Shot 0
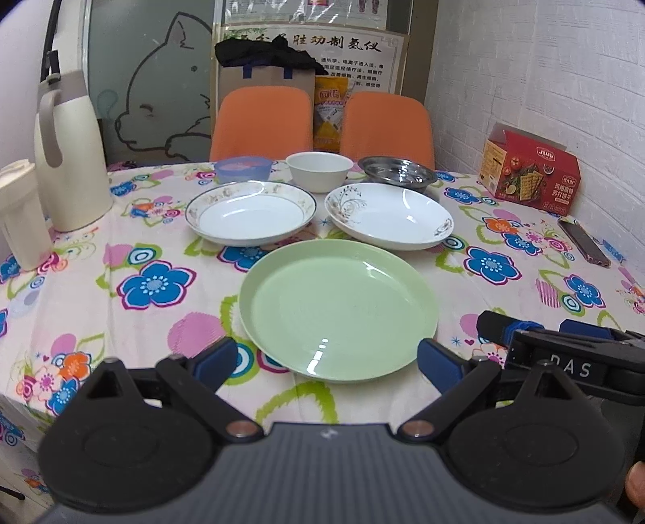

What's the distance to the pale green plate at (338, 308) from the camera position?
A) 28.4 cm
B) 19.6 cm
A) 28.4 cm
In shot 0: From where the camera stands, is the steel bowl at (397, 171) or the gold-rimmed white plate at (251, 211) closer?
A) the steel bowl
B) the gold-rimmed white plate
B) the gold-rimmed white plate
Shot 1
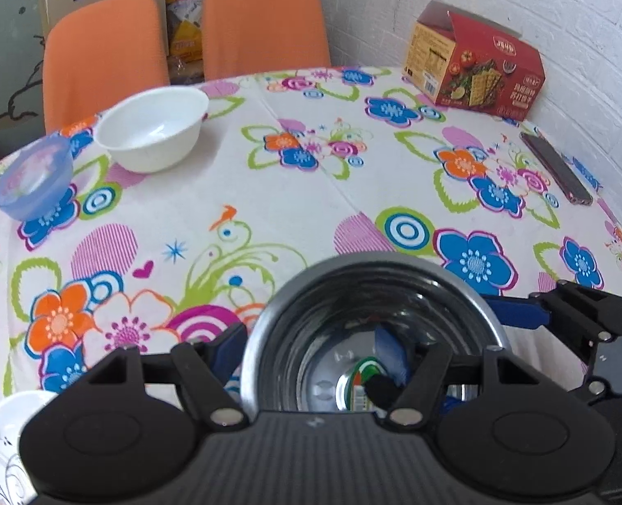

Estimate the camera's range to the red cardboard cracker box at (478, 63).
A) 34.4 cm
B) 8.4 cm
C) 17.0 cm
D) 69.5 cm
A) 34.4 cm
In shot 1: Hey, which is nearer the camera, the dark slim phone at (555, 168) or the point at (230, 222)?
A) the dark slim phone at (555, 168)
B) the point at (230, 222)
B) the point at (230, 222)
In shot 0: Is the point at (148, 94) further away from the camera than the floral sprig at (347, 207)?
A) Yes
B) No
A) Yes
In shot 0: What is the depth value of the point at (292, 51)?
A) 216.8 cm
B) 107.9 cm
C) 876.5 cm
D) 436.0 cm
B) 107.9 cm
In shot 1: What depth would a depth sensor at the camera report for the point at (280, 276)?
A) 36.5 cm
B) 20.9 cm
B) 20.9 cm
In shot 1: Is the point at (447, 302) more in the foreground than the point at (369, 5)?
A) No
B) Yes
B) Yes
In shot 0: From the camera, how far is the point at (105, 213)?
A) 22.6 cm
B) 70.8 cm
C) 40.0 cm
C) 40.0 cm
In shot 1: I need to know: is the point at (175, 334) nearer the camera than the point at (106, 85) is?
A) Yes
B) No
A) Yes
